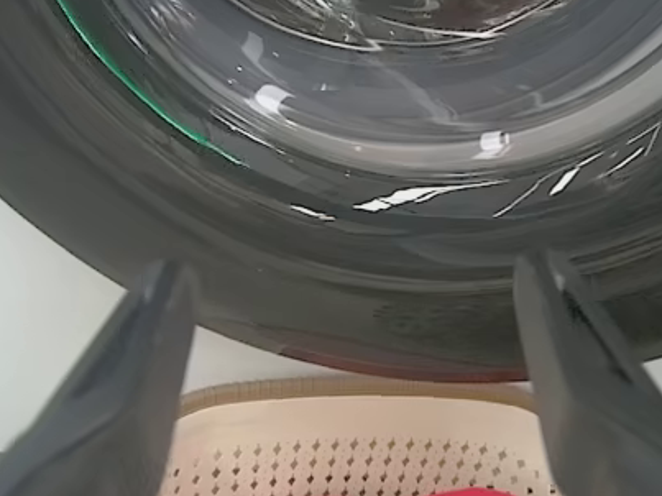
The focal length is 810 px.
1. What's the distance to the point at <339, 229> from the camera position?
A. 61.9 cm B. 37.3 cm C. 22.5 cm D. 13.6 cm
B. 37.3 cm
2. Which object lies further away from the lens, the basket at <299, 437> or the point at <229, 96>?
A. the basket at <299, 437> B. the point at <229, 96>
A. the basket at <299, 437>
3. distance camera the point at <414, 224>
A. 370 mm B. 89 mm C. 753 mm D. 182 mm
A. 370 mm
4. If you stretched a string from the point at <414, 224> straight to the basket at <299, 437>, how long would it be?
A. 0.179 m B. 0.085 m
A. 0.179 m
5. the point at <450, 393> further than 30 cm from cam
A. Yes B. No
A. Yes
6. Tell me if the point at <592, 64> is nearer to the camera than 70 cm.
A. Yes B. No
A. Yes
